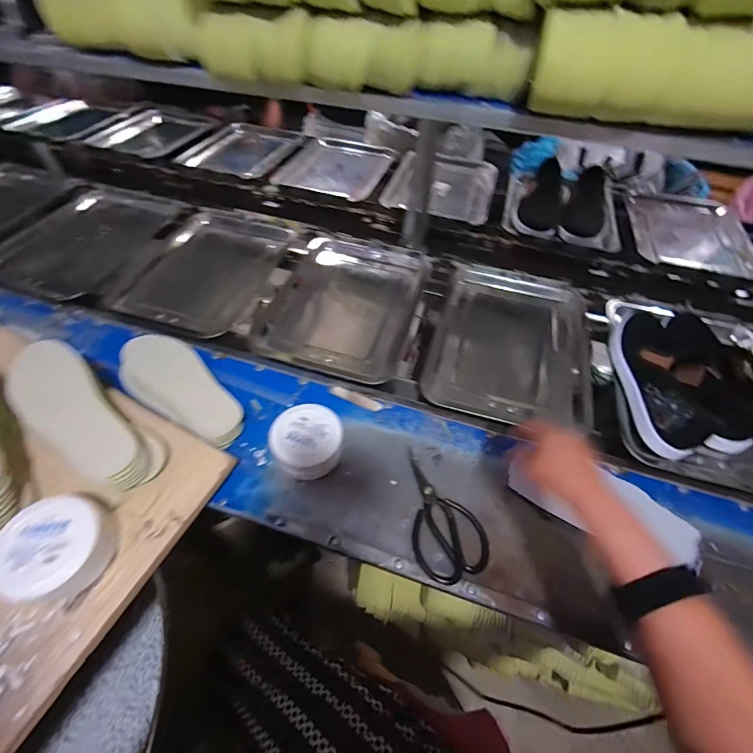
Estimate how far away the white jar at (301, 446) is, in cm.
54.6
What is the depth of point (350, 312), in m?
0.69
